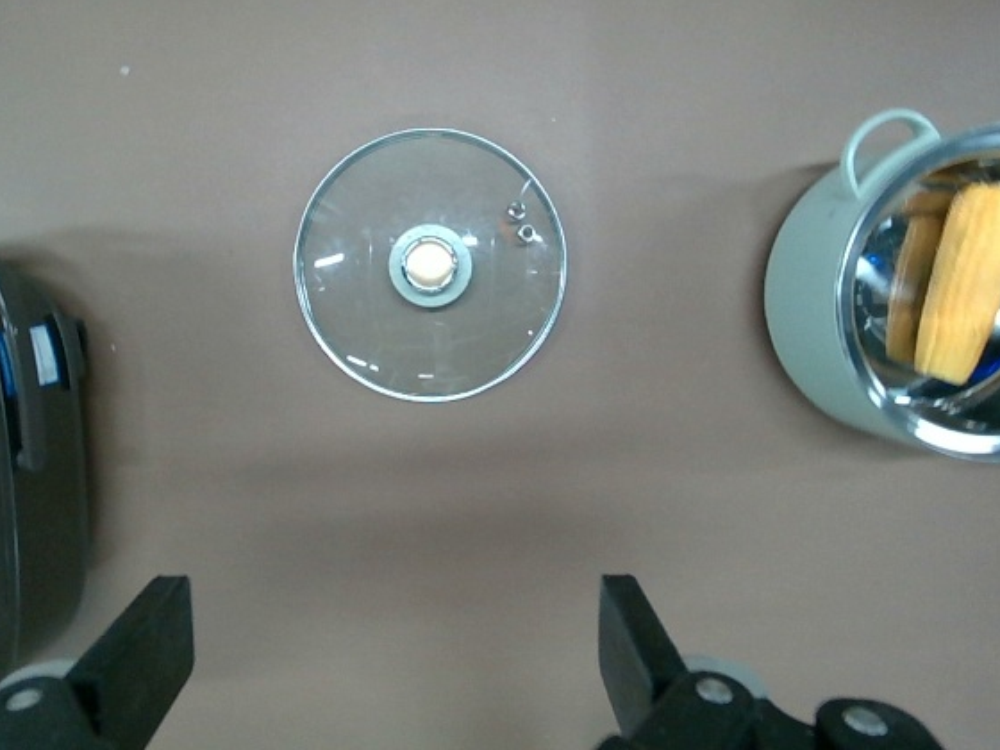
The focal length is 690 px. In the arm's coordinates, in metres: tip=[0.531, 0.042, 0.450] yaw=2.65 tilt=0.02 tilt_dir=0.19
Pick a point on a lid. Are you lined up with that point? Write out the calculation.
Lid: pixel (427, 265)
Where the gripper would land: (439, 346)
Offset right in the image ≈ -0.008 m
Offset up in the image ≈ 0.072 m
Image right, in the arm's axes = (cos(yaw), sin(yaw)) = (cos(2.65), sin(2.65)) = (-0.882, 0.472)
Image up, in the arm's axes = (-sin(yaw), cos(yaw)) = (-0.472, -0.882)
Move = offset right × image right + offset up × image up = -0.008 × (-0.882, 0.472) + 0.072 × (-0.472, -0.882) = (-0.027, -0.067) m
Target = tip + move = (0.531, 0.042) + (-0.027, -0.067) = (0.504, -0.025) m
Length of the move = √((-0.027)² + (-0.067)²) = 0.072 m
Lined up (within 0.02 m)? 0.072 ≥ 0.02, so no
